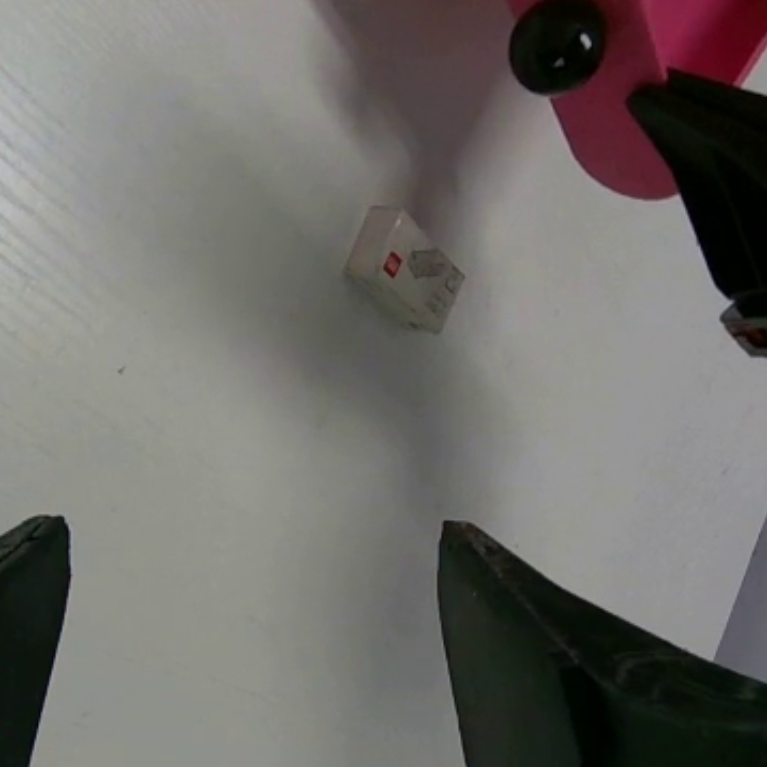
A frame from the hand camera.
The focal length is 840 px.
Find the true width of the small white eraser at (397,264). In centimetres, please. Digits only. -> 3.2
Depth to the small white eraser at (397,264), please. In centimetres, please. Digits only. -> 33.2
